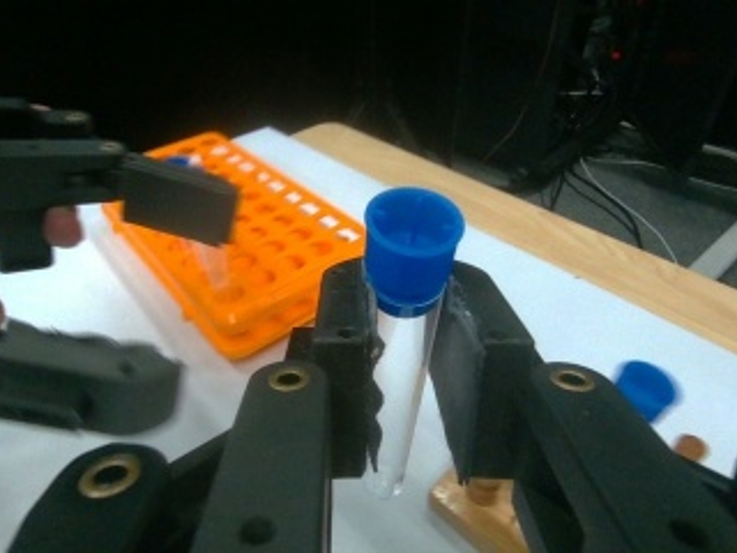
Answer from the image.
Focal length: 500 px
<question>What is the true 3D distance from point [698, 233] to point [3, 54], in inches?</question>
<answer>70.1 in</answer>
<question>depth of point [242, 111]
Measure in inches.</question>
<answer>52.2 in</answer>
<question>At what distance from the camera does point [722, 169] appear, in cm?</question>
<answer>182.5 cm</answer>
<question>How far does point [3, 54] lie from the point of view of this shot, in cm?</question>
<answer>85.0 cm</answer>
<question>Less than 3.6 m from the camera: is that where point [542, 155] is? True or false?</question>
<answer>true</answer>
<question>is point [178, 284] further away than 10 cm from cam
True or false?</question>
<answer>true</answer>
